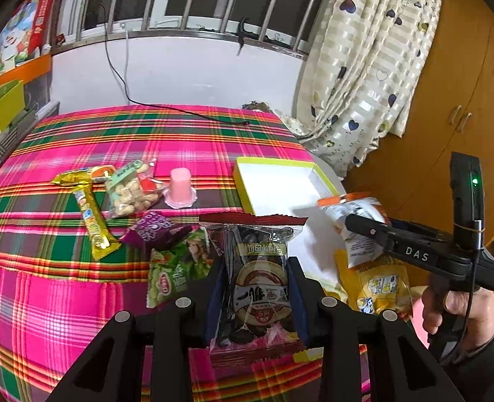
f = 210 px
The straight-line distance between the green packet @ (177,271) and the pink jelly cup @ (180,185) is 11.6 centimeters.
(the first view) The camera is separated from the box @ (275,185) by 33.0 centimeters.
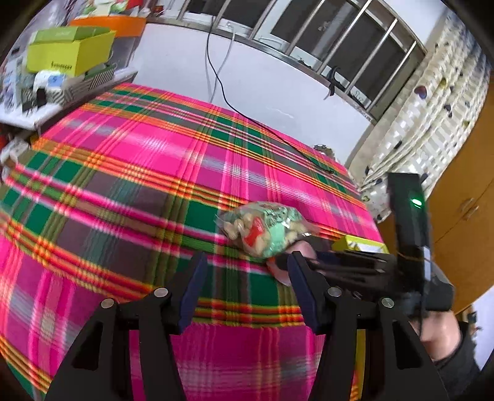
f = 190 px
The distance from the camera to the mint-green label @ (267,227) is 19.6 centimeters.
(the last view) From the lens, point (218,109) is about 44.7 centimeters away.
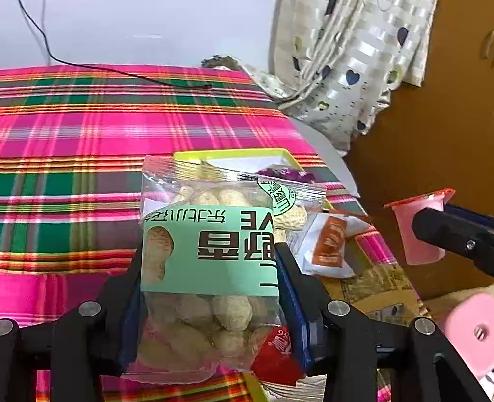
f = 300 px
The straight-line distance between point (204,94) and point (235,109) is 7.0 centimeters.
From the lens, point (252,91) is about 60.2 centimeters away.
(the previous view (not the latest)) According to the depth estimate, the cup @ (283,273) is 19.6 centimeters from the camera.
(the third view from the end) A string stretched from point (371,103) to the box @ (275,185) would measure 69.8 centimeters.
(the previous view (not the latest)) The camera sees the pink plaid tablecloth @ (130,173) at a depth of 20.6 centimeters.
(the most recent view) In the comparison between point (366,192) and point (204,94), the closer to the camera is point (204,94).
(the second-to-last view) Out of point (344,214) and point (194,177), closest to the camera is point (194,177).
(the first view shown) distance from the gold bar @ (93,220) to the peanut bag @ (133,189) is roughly 6.1 centimeters
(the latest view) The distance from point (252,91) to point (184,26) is 32.3 centimeters.
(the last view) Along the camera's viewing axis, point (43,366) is 6.0 centimeters out.
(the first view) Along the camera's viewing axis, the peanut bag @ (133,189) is 21.2 centimeters out.
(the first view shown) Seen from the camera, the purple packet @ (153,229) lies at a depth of 18.5 centimeters.
